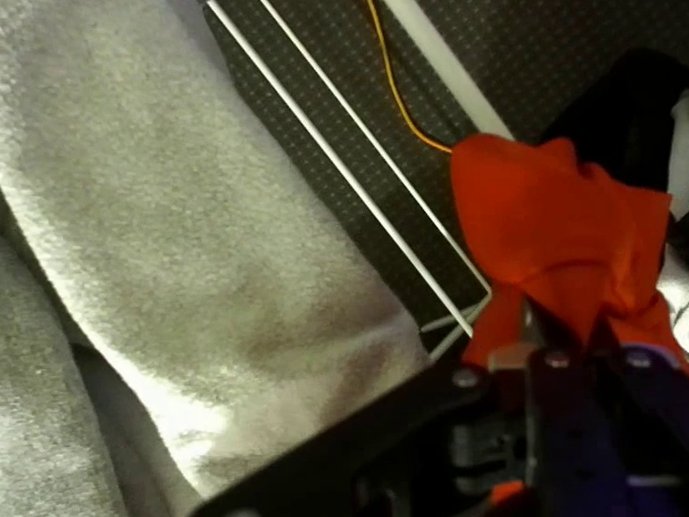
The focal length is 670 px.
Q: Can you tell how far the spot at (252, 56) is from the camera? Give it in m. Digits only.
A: 1.287
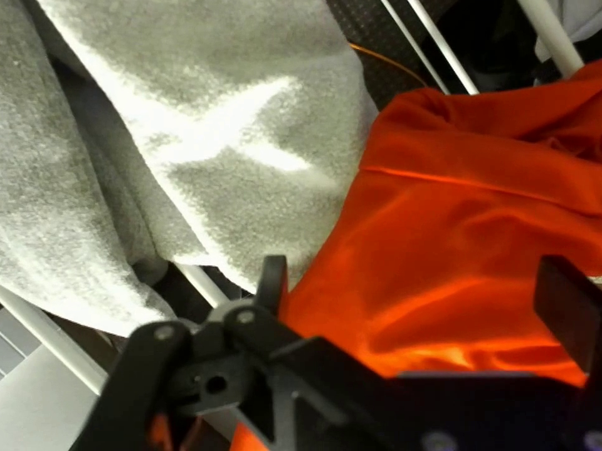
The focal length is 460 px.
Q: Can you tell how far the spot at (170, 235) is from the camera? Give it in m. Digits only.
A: 0.253
